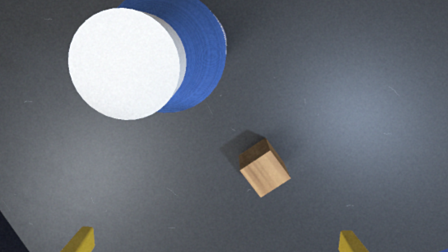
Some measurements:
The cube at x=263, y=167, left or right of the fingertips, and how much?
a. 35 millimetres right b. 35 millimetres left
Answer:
a
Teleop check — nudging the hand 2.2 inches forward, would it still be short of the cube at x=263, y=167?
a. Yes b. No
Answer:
a
